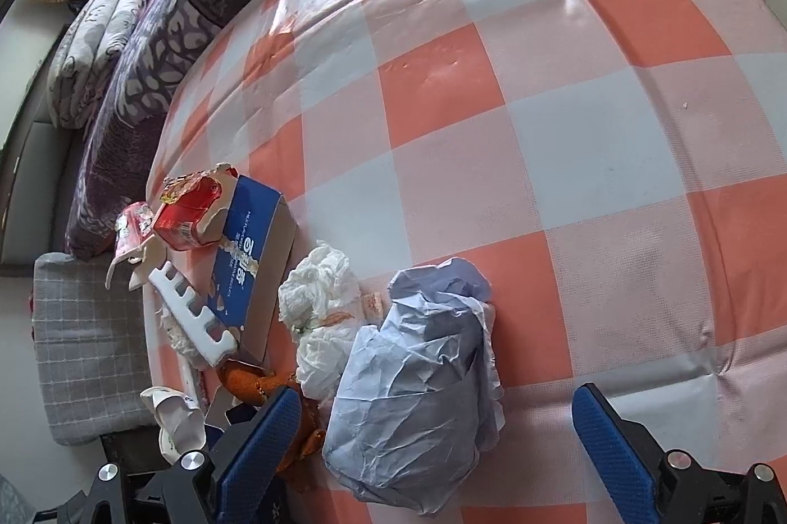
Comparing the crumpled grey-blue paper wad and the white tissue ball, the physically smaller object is the white tissue ball.
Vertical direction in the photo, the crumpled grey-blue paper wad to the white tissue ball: up.
